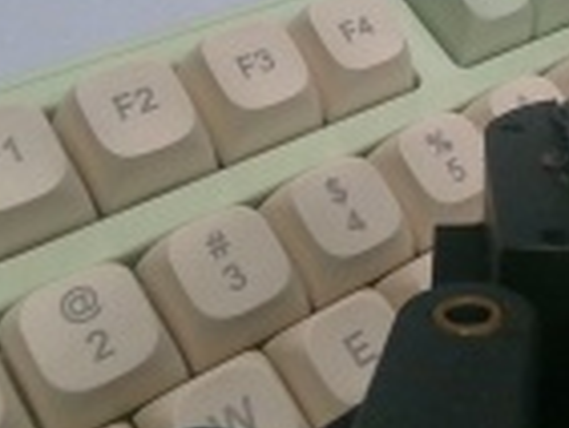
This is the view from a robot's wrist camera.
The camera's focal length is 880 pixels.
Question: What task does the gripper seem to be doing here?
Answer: Reaching over a keyboard, perhaps to press a key

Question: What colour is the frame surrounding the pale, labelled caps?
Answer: Light green

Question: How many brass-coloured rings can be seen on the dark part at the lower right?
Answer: One

Question: Is the distance from the camera to the point at (x=518, y=365) greater than the distance to the point at (x=66, y=308)? Write 1 for yes and 0 for no.
Answer: 0

